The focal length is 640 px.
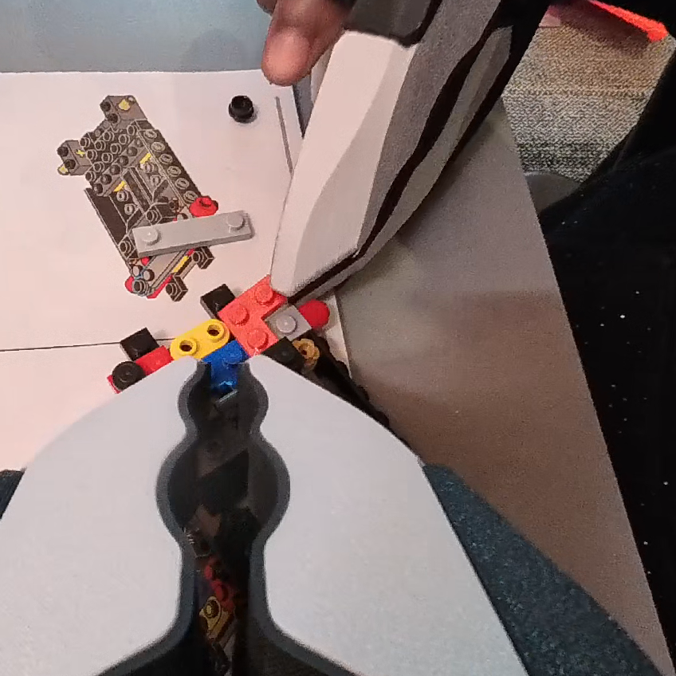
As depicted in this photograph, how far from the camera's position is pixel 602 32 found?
1.501 meters

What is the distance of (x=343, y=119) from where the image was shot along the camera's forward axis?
0.140 metres

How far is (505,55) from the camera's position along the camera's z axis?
0.628 feet

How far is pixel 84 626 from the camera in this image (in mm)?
65

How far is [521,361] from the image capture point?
0.633 ft

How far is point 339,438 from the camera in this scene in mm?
102

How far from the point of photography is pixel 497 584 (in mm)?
78

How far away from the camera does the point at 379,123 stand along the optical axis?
5.45 inches

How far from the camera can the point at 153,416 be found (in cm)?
10.2
